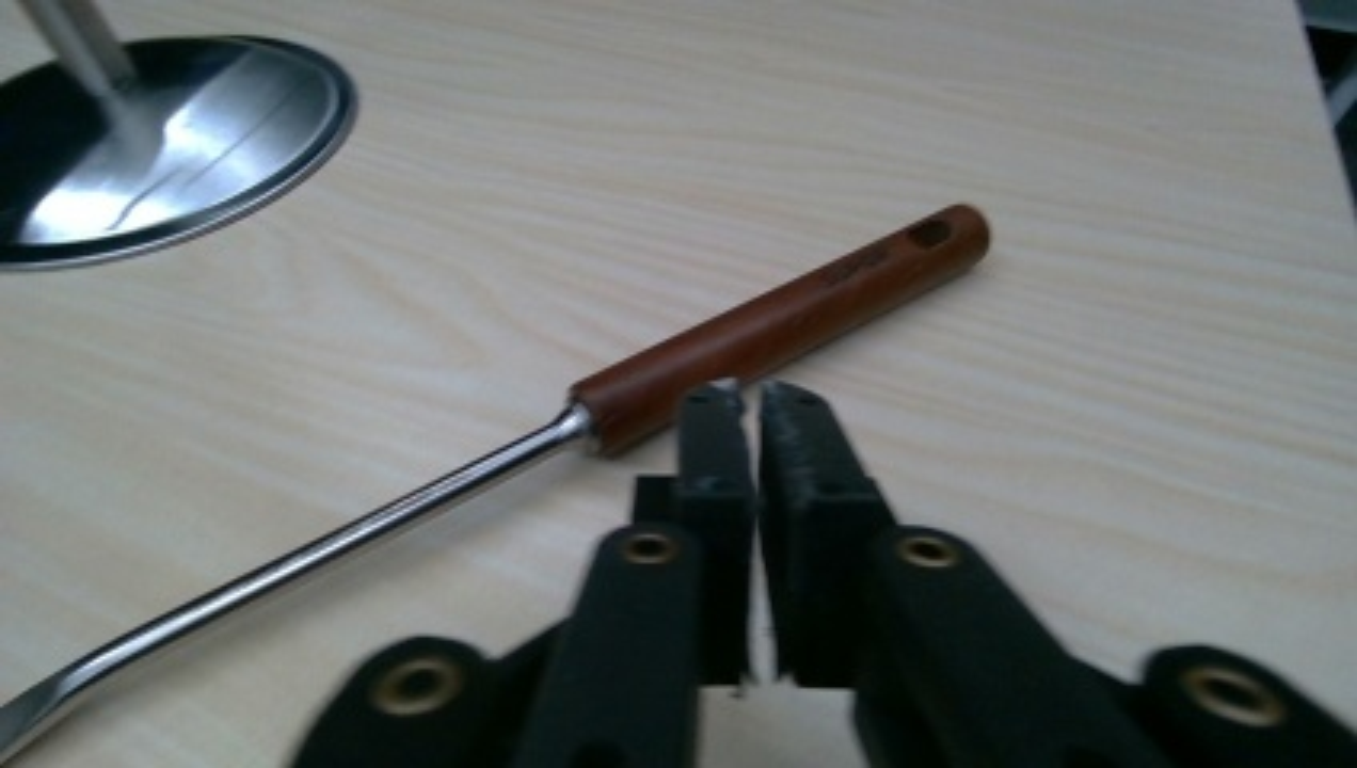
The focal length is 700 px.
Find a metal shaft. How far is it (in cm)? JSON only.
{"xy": [43, 702], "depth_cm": 12.3}
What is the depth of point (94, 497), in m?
0.16
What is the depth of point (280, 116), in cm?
25.0
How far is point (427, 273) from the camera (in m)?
0.20
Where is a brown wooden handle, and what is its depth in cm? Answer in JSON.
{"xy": [750, 340], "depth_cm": 16.6}
